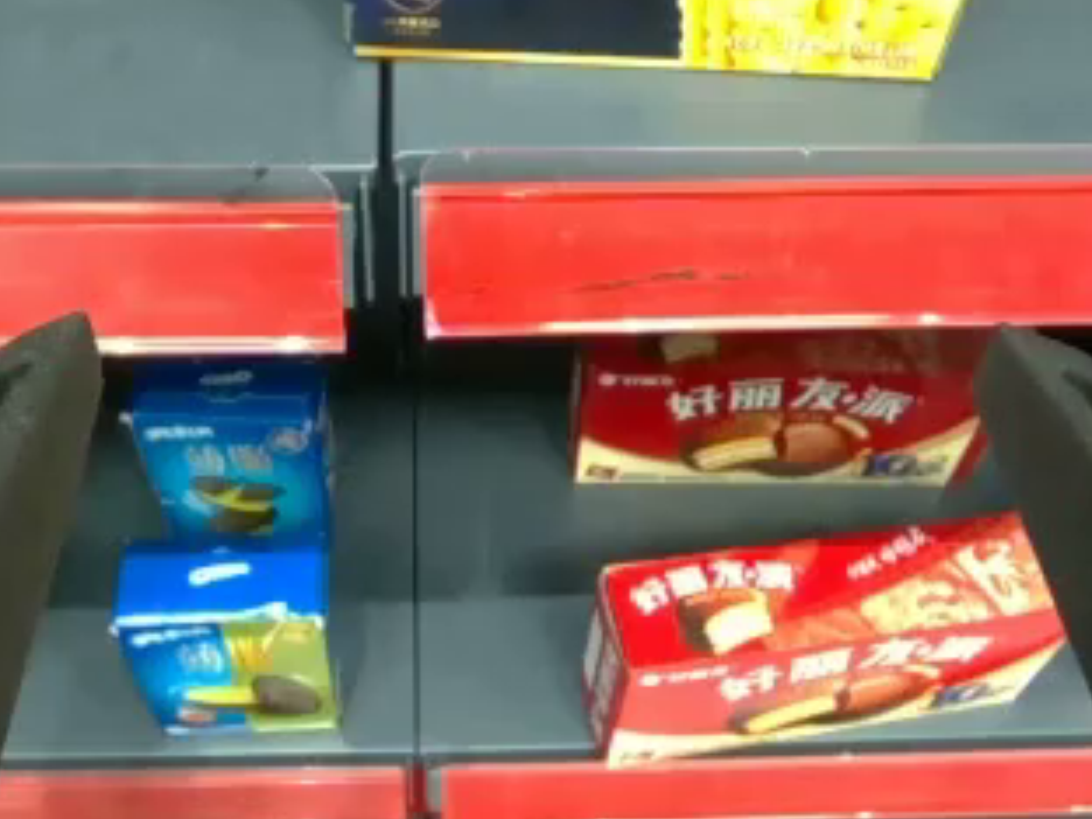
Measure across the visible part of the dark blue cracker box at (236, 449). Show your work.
Physical size ~ 9.3 cm
Edges: (141, 449), (327, 449)
Size in pixels = 327 - 141 = 186 px
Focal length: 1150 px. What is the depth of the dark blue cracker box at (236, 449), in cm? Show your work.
Depth = focal length * physical size / size in pixels = 1150 * 9.3 / 186 = 57.5 cm
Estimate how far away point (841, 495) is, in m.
0.689
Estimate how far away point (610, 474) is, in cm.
69.4
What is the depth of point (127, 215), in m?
0.276
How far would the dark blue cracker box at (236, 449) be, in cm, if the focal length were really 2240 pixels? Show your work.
Depth = focal length * physical size / size in pixels = 2240 * 9.3 / 186 = 112.0 cm
